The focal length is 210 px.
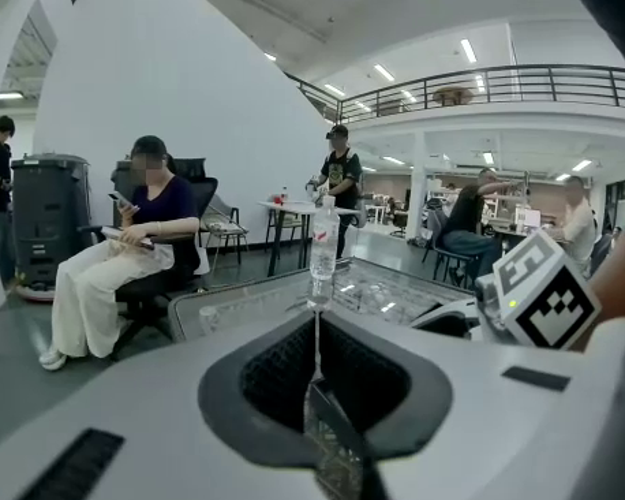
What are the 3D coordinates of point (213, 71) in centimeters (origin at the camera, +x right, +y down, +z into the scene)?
(-116.2, -200.0, 167.9)

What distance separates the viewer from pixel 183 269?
0.92m

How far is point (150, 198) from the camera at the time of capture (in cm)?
91.4

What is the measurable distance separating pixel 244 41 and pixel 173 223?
8.799 ft

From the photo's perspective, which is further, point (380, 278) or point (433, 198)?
point (433, 198)

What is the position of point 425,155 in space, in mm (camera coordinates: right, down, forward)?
(2302, -1850, 3560)

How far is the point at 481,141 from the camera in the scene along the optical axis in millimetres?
3349

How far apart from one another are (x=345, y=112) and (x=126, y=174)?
19.116ft

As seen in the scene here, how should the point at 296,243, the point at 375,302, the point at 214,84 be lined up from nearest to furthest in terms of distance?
the point at 375,302 < the point at 214,84 < the point at 296,243

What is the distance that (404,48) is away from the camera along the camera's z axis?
3796 mm

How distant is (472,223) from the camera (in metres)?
1.81

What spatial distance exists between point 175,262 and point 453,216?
7.742 feet

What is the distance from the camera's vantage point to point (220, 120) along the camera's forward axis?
196.8 centimetres

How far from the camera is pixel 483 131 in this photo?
277.9cm

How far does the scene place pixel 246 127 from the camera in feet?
7.25

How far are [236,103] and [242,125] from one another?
11.14 inches

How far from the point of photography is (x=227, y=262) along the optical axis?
2.31 meters

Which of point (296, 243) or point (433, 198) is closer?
point (296, 243)

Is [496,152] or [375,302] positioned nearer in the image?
[375,302]

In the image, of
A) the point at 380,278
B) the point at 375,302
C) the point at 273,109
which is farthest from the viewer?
the point at 273,109

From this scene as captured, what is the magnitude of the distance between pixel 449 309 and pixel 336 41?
7.15 meters

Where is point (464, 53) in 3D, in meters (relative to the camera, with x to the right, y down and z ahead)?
(4.391, -5.267, 3.353)

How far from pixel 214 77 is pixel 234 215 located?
5.486 feet
